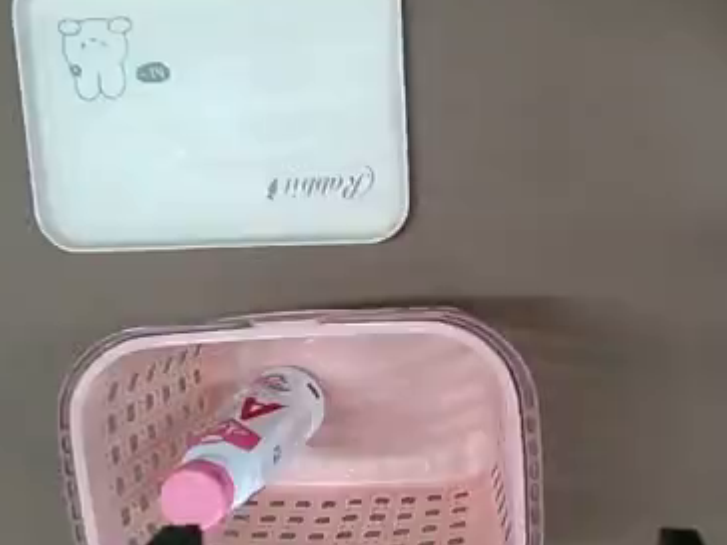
Compute the depth of the spot at pixel (518, 144) in camera coordinates.
Around 0.606 meters.

is the spot at pixel (368, 434) nearer to camera compared to the spot at pixel (64, 440)
Reply YES or NO.
NO.

At what distance from the camera does the spot at pixel (170, 66) appear?
Around 0.647 meters.

What's the z-distance of the spot at pixel (490, 432) from the camera?
Around 0.632 meters.

Judging from the image, how far is the spot at pixel (490, 432) from the spot at pixel (618, 430)?
Around 0.106 meters.

